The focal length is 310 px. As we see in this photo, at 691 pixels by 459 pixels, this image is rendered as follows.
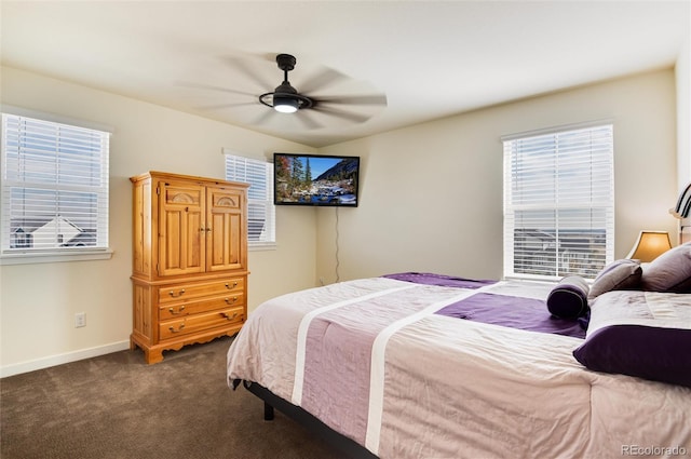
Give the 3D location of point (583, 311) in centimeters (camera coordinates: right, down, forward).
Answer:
(121, 42, 159)

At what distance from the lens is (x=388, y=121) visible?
3998 mm

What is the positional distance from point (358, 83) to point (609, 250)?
2796 mm

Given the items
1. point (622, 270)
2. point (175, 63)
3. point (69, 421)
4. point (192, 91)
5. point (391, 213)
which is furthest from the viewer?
point (391, 213)

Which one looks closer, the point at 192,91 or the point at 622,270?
the point at 622,270

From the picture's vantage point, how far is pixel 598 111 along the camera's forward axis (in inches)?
115

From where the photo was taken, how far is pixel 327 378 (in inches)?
59.2

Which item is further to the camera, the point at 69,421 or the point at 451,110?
the point at 451,110

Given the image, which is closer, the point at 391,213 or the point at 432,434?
the point at 432,434

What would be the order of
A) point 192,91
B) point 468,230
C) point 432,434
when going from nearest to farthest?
point 432,434 < point 192,91 < point 468,230

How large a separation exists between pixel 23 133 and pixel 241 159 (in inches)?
82.8

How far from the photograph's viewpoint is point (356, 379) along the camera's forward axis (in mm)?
1398

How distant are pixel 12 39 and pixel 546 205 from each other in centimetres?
475

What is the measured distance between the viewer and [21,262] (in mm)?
2734

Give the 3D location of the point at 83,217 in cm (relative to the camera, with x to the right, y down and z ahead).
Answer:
(-257, -12, 307)

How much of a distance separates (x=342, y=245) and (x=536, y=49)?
3.40m

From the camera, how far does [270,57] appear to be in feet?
8.20

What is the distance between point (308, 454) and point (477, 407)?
3.63 feet

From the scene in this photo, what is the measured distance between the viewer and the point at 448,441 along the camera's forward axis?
1.14 meters

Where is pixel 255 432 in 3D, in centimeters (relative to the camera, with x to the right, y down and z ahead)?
(-55, 125, 192)

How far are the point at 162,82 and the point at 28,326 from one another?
249 cm

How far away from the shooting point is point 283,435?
1890mm

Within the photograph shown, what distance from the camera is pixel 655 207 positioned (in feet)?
8.87
